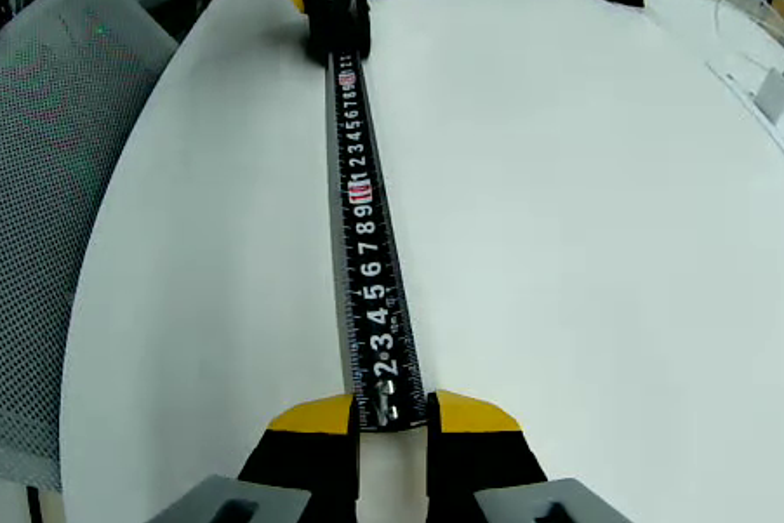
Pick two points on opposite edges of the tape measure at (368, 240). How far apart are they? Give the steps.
Actual size: about 2.5 cm
Edges: (337, 246), (394, 236)
Size in pixels = sqrt((394 - 337)^2 + (246 - 236)^2) = 58 px
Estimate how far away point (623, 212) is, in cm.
16.6
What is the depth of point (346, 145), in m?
0.192
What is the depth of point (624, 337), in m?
0.130
